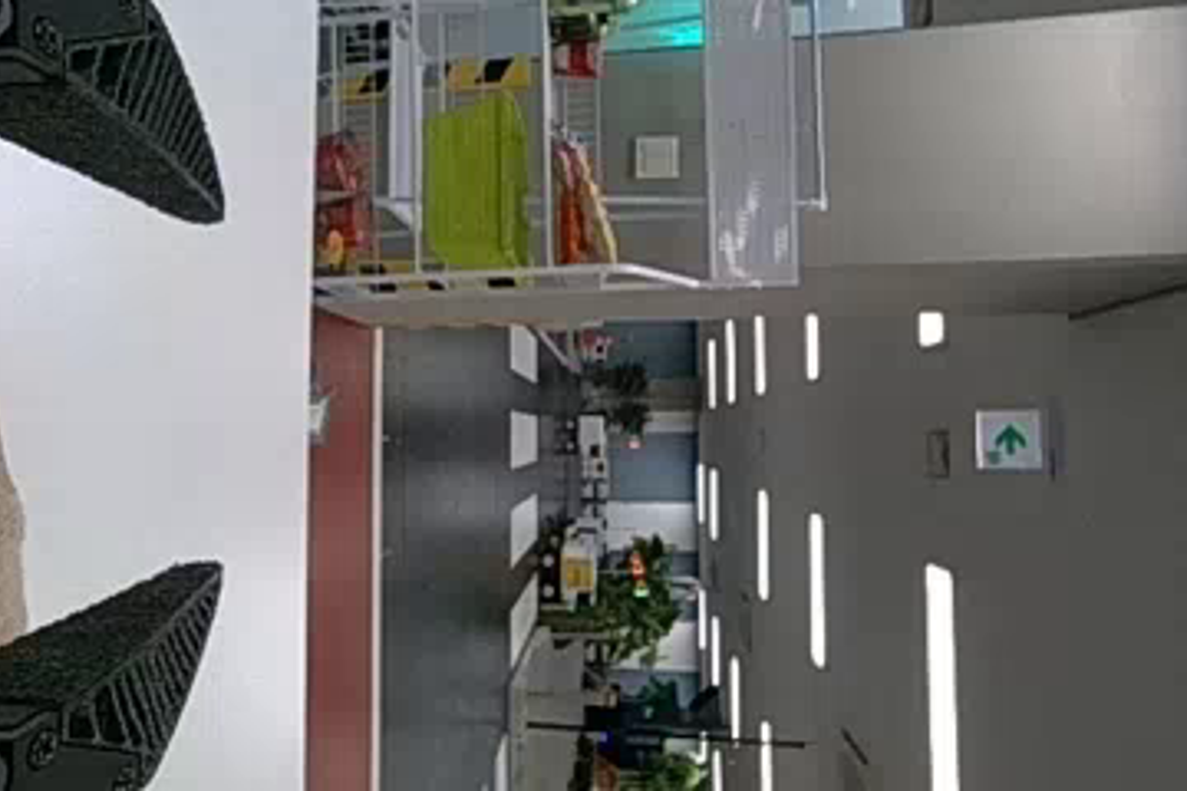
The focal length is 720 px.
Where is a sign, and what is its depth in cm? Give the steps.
Position in the image: (1007, 426)
Opposite edges: (977, 439), (1043, 439)
Size in pixels = 1043 - 977 = 66 px
Actual size ≈ 24.1 cm
Depth = focal length × actual size / size in pixels = 720 × 24.1 / 66 = 262.9 cm
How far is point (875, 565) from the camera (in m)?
4.782
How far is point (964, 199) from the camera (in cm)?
193.9
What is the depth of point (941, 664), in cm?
369.0
